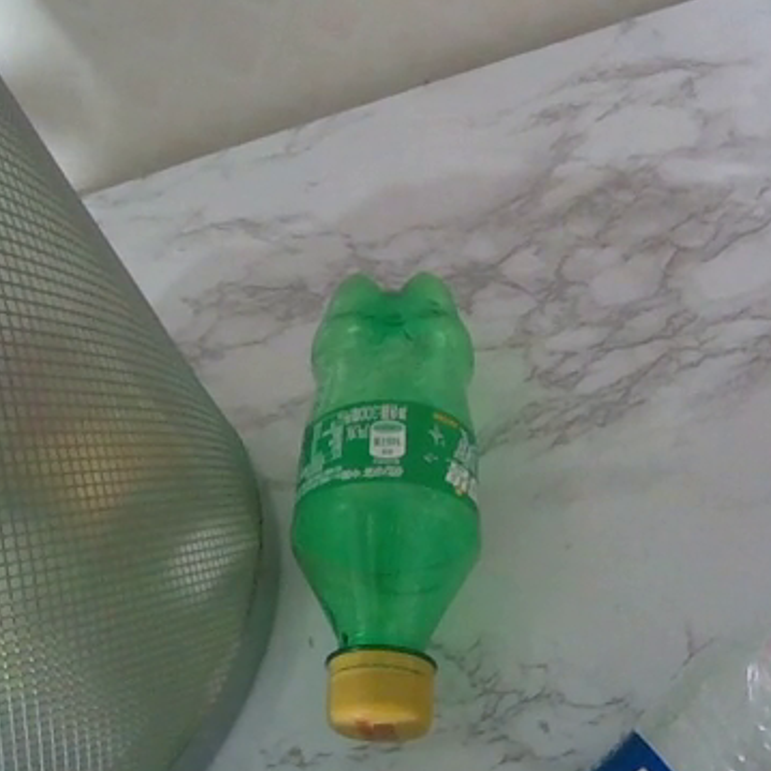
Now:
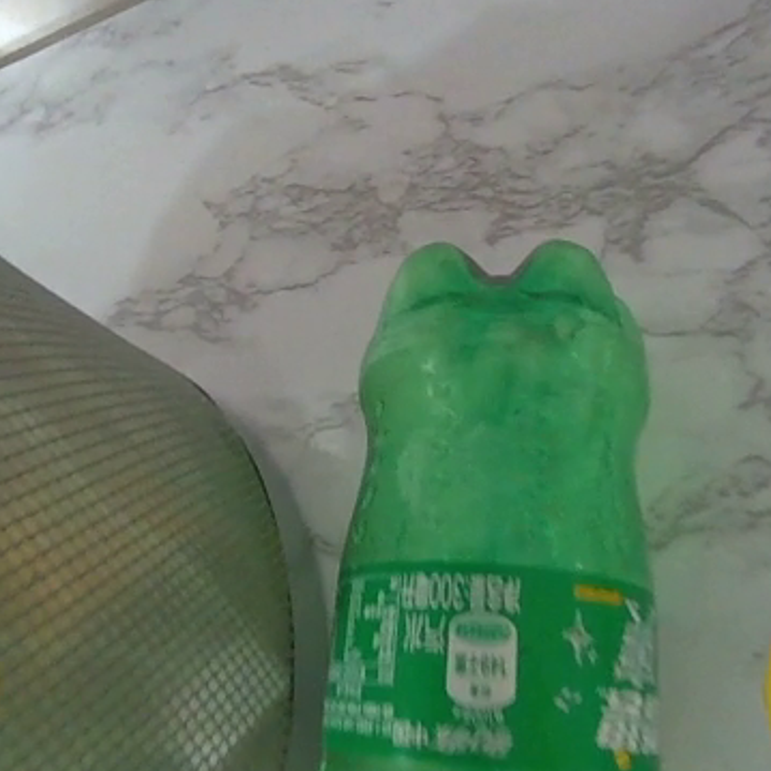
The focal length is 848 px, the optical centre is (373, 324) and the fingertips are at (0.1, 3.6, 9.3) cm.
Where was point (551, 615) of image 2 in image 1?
[422, 423]
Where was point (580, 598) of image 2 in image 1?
[437, 418]
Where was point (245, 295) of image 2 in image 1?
[215, 350]
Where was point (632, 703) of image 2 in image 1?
[463, 472]
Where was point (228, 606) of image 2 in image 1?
[218, 495]
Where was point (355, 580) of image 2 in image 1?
[316, 426]
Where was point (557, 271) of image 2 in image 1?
[423, 288]
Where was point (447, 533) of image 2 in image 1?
[367, 392]
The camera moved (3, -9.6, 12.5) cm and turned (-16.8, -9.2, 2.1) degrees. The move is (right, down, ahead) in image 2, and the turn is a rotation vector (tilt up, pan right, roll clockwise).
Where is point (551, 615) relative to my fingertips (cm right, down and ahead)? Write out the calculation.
Match in image 1: (422, 423)
Lens distortion: small
Without the rotation = (422, 423) rotated by (16.8, 9.2, -2.1) degrees = (562, 167)
Shift in y = 167 − 615 = -448 px
Pixels from centre = 167 − 324 = -157 px
Depth = (focal length × move down − pixels from centre × move ahead) / shift = (848 × (-9.6) − (-157) × 12.5) / (-448) = (-8140.8 − (-1962.5)) / (-448) = -6178.3 / (-448) = 13.8 cm
Right of the camera = (x − centre x) × depth / focal length = (551 − 373) × 13.8 / 848 = 2.9 cm
Down from the camera = (y − centre y) × depth / focal length = (615 − 324) × 13.8 / 848 = 4.7 cm
From the fingertips = (right, down, depth) − fingertips = (2.9, 4.7, 13.8) − (0.1, 3.6, 9.3) = (2.8, 1.1, 4.5) cm
Between the fingers? no
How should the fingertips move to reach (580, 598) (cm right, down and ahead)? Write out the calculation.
Match in image 1: (437, 418)
Lens distortion: small
Without the rotation = (437, 418) rotated by (16.8, 9.2, -2.1) degrees = (578, 161)
Shift in y = 161 − 598 = -437 px
Pixels from centre = 161 − 324 = -163 px
Depth = (focal length × move down − pixels from centre × move ahead) / shift = (848 × (-9.6) − (-163) × 12.5) / (-437) = (-8140.8 − (-2037.5)) / (-437) = -6103.3 / (-437) = 14.0 cm
Right of the camera = (x − centre x) × depth / focal length = (580 − 373) × 14.0 / 848 = 3.4 cm
Down from the camera = (y − centre y) × depth / focal length = (598 − 324) × 14.0 / 848 = 4.5 cm
From the fingertips = (right, down, depth) − fingertips = (3.4, 4.5, 14.0) − (0.1, 3.6, 9.3) = (3.3, 0.9, 4.7) cm
Between the fingers? no
